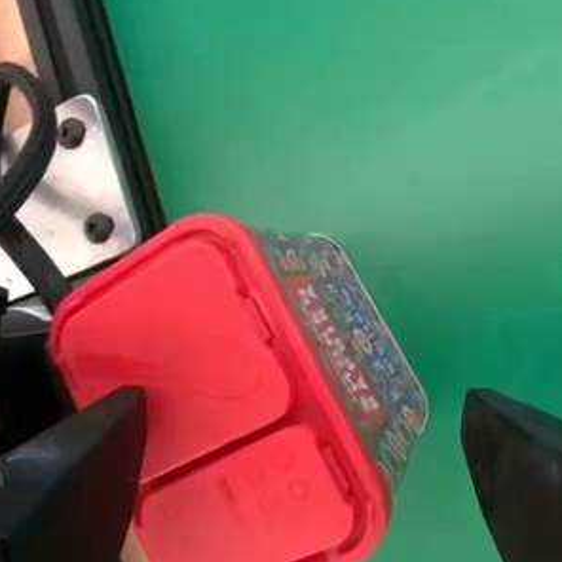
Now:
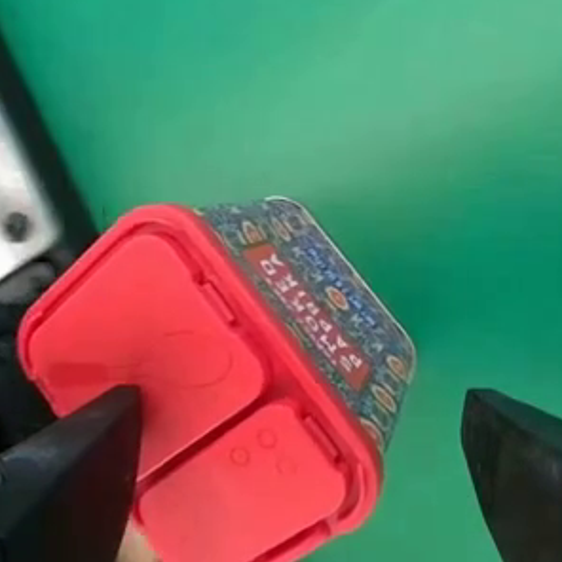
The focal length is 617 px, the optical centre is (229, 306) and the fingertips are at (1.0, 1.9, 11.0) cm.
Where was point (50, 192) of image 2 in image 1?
[133, 200]
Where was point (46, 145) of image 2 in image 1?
[138, 154]
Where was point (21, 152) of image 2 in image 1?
[115, 156]
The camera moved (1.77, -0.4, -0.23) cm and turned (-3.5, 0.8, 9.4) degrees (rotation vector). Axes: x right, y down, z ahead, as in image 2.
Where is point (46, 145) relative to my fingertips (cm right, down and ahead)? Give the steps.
Same point in image 1: (138, 154)
Lens distortion: small
Corrected for the turn = (138, 154) rotated by (3.5, -0.8, -9.4) degrees = (100, 131)
Disparity in x = 100 − 46 = 54 px
Pixels from centre = 100 − 229 = -129 px
Depth = (focal length × move right − pixels from centre × move ahead) / disparity = (617 × 1.77 − (-129) × (-0.23)) / 54 = (1092.09 − 29.67) / 54 = 1062.42 / 54 = 19.7 cm
Right of the camera = (x − centre x) × depth / focal length = (46 − 229) × 19.7 / 617 = -5.8 cm
Down from the camera = (y − centre y) × depth / focal length = (145 − 306) × 19.7 / 617 = -5.1 cm
From the fingertips = (right, down, depth) − fingertips = (-5.8, -5.1, 19.7) − (1.0, 1.9, 11.0) = (-6.8, -7.0, 8.7) cm
Between the fingers? no
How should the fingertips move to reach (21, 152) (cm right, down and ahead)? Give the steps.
Same point in image 1: (115, 156)
Lens distortion: small
Corrected for the turn = (115, 156) rotated by (3.5, -0.8, -9.4) degrees = (78, 137)
Disparity in x = 78 − 21 = 57 px
Pixels from centre = 78 − 229 = -151 px
Depth = (focal length × move right − pixels from centre × move ahead) / disparity = (617 × 1.77 − (-151) × (-0.23)) / 57 = (1092.09 − 34.73) / 57 = 1057.36 / 57 = 18.6 cm
Right of the camera = (x − centre x) × depth / focal length = (21 − 229) × 18.6 / 617 = -6.3 cm
Down from the camera = (y − centre y) × depth / focal length = (152 − 306) × 18.6 / 617 = -4.6 cm
From the fingertips = (right, down, depth) − fingertips = (-6.3, -4.6, 18.6) − (1.0, 1.9, 11.0) = (-7.3, -6.5, 7.6) cm
Between the fingers? no
